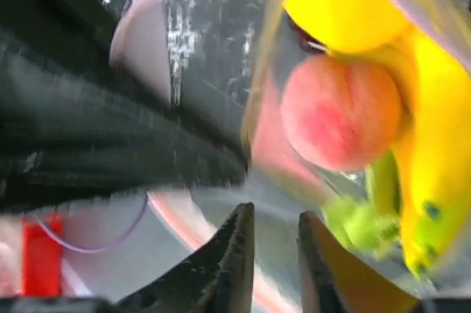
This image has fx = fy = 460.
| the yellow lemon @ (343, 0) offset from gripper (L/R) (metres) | 0.03 right |
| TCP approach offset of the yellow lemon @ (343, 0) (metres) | 0.12 |
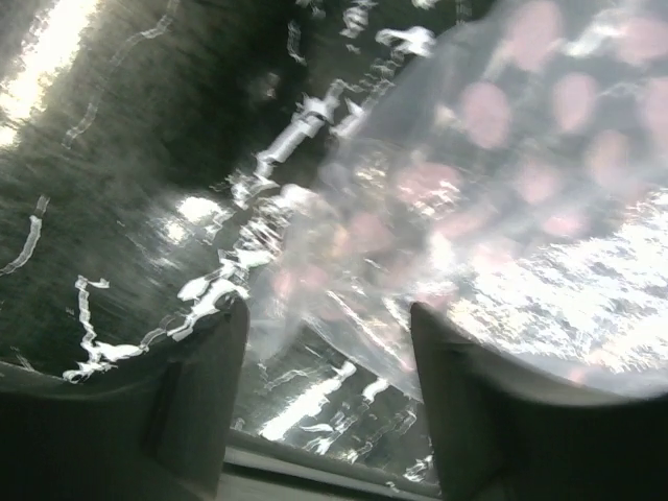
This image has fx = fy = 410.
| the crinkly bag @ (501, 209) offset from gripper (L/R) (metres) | 0.09 right |
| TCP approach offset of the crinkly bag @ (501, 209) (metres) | 0.08 |
